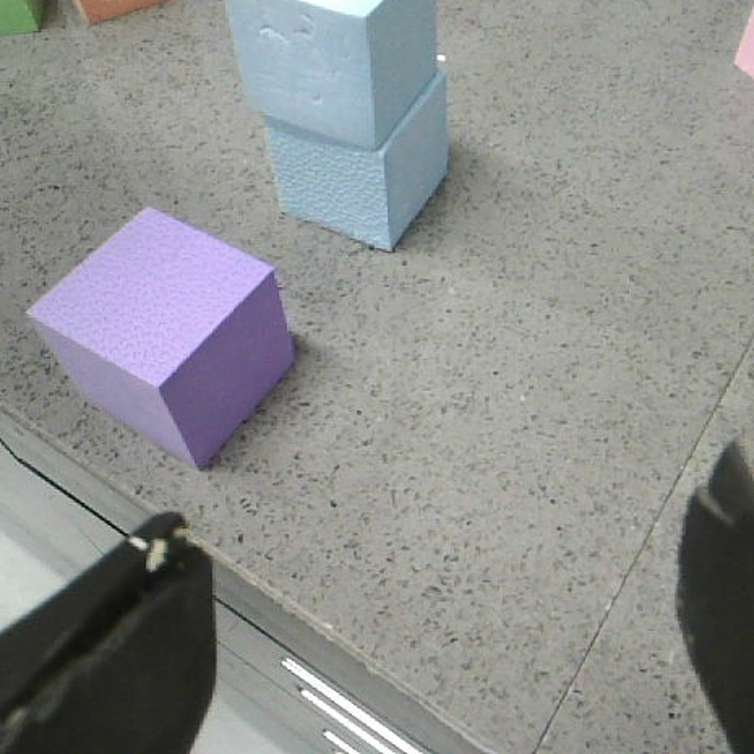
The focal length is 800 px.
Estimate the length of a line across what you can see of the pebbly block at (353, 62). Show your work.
Physical size ~ 8.0 cm
Opposite edges: (239, 62), (435, 62)
Apparent size = 435 - 239 = 196 px
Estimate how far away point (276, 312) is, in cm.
29.9
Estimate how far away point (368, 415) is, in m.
0.318
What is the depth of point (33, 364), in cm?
33.4
